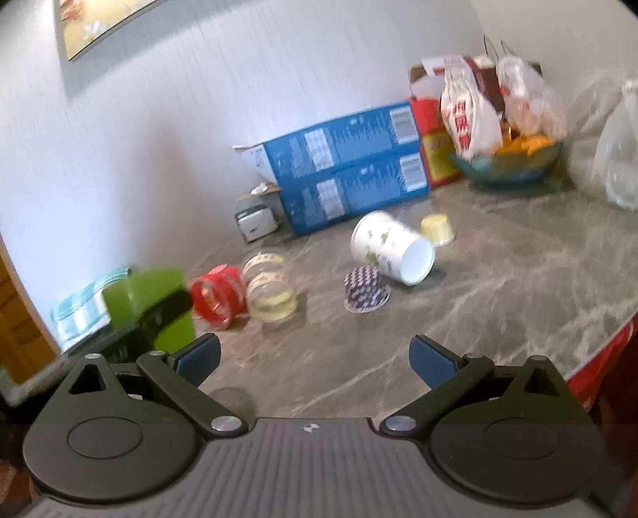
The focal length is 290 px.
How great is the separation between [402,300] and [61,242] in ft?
3.598

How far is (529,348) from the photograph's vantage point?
0.554 feet

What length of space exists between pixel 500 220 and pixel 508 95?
24.6 centimetres

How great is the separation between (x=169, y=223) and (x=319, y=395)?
2.514 feet

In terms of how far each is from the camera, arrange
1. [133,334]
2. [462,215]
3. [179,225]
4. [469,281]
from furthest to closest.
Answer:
[179,225] > [462,215] > [469,281] > [133,334]

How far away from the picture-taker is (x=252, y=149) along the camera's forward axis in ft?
1.724

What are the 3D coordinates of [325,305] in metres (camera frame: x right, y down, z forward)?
(0.012, 0.045, 0.333)

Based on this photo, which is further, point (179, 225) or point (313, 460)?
point (179, 225)

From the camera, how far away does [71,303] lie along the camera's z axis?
775mm

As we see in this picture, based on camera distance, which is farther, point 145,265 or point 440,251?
point 145,265

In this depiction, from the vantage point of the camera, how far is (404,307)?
0.902 ft

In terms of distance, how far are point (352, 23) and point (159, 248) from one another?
88.8 centimetres

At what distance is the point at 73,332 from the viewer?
76.3 centimetres

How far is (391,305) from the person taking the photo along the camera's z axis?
287mm

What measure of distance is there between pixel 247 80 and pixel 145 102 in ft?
1.011

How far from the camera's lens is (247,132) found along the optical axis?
0.740 m

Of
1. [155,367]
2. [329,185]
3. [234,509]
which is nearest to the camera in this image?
[234,509]

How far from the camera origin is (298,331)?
0.303 m

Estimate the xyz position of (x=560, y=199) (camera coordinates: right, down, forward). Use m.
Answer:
(0.381, -0.101, 0.335)

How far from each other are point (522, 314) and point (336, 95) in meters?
0.741

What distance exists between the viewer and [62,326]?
76.4 cm

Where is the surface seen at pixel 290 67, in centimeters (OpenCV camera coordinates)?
(-6.7, -53.9, 68.6)

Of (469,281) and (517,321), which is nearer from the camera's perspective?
(517,321)
